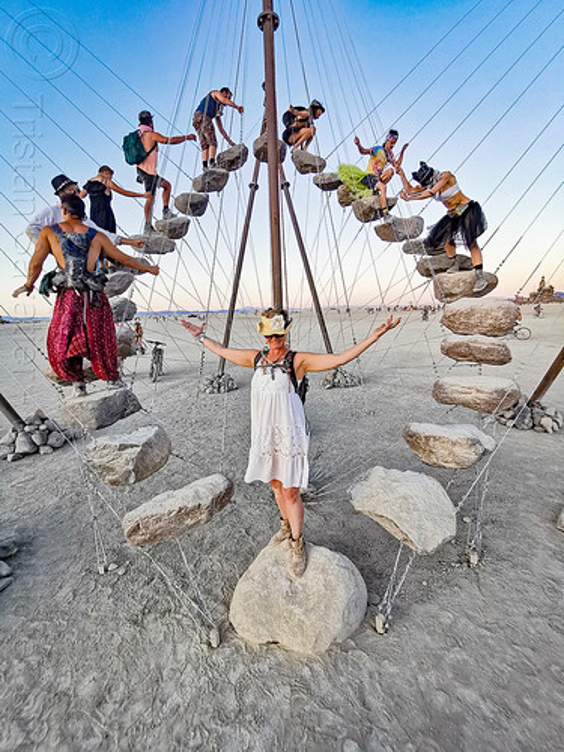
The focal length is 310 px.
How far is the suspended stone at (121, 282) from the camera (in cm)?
327.1
